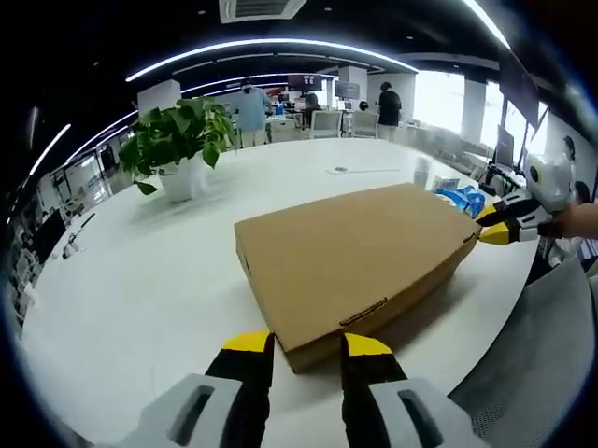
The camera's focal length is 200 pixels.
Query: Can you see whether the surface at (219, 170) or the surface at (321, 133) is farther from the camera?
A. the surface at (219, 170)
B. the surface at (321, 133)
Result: B.
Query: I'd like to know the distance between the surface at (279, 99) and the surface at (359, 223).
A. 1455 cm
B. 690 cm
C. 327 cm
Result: B.
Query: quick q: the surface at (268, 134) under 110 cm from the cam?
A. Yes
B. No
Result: B.
